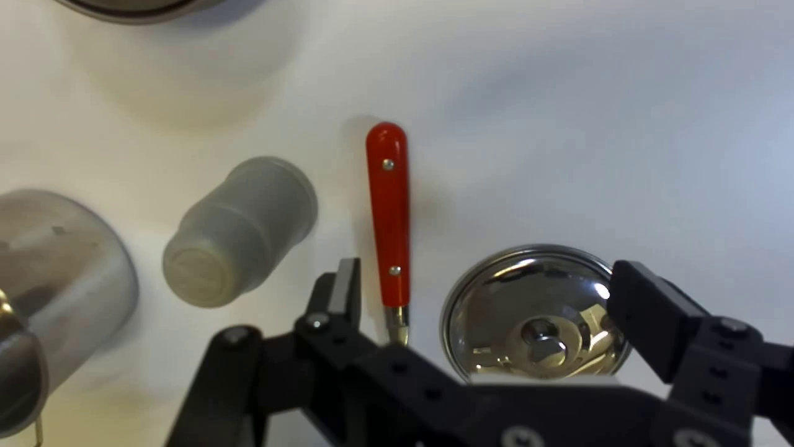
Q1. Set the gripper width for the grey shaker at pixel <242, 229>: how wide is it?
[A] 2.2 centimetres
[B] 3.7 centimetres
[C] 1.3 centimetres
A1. [B]

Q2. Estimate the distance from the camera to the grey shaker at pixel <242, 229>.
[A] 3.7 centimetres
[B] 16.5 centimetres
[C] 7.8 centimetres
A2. [B]

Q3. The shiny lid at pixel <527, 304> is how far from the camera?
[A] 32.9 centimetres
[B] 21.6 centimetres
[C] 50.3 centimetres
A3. [B]

